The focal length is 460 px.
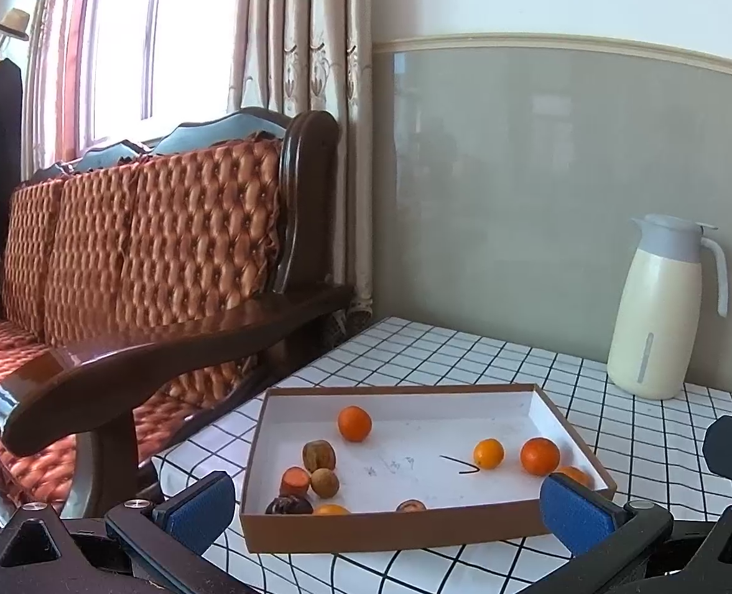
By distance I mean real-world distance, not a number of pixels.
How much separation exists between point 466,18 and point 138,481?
947 millimetres

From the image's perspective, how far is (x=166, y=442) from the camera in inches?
27.58

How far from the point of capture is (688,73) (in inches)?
22.72

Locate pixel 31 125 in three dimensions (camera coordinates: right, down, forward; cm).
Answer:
(-141.2, -78.7, 149.9)

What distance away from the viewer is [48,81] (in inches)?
56.45

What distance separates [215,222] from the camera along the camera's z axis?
0.878m

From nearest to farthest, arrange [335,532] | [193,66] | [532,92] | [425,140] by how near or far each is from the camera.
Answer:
[335,532], [532,92], [425,140], [193,66]

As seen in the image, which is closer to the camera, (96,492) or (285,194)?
(96,492)

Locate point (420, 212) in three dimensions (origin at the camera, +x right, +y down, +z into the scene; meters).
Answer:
(0.104, -0.164, 0.888)

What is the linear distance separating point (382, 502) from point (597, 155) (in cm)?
65.1

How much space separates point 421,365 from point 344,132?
478 millimetres

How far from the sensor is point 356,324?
95.9cm

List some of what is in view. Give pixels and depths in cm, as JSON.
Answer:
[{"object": "shallow cardboard box", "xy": [390, 532], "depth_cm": 34.1}, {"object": "tabletop", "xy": [670, 432], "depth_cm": 50.8}, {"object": "wooden sofa", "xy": [141, 283], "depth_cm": 98.8}]

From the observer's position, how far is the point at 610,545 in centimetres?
6.8

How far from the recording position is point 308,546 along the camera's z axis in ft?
1.119

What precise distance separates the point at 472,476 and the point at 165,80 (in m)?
1.476

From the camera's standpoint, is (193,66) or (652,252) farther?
(193,66)

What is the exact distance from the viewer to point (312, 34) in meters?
0.839
